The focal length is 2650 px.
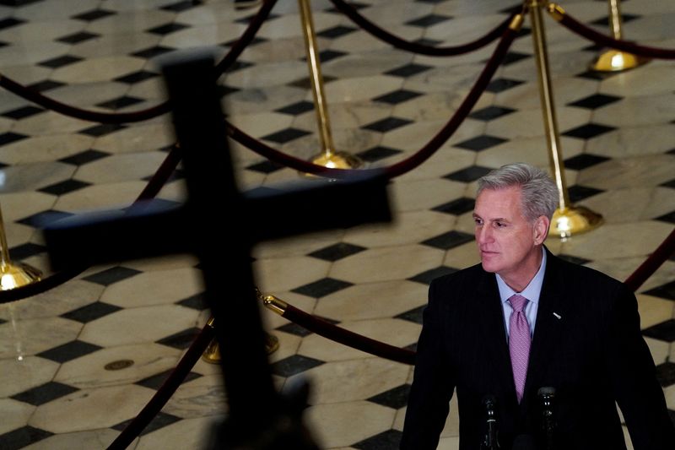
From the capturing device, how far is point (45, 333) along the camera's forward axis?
13.3m

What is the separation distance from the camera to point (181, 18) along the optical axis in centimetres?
2380

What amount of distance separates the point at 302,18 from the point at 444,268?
3453 millimetres

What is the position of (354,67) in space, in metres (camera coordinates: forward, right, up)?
(20.31, 0.13, 1.20)

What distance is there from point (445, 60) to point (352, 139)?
2.69 meters

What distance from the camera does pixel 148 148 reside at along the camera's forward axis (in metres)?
18.3

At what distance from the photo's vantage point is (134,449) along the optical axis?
1085 centimetres

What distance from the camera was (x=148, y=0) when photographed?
997 inches

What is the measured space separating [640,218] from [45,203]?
14.1ft

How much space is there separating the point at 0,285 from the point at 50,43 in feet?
30.9

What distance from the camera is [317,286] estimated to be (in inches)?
538

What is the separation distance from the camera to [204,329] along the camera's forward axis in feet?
30.0

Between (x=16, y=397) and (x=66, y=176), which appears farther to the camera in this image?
(x=66, y=176)

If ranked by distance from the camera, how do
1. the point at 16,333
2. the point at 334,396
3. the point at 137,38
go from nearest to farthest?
the point at 334,396 < the point at 16,333 < the point at 137,38

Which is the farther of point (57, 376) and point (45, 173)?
point (45, 173)

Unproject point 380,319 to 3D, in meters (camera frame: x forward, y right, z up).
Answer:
(12.62, 0.20, -0.45)

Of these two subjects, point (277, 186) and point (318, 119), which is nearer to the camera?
point (277, 186)

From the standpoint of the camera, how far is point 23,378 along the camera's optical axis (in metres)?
12.3

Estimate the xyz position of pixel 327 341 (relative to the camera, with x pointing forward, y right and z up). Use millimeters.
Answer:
(12422, -45, -545)

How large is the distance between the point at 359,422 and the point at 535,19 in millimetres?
3782

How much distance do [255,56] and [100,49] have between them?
195 centimetres

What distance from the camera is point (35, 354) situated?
1281cm

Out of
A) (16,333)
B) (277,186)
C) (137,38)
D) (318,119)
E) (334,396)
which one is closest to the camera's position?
(277,186)
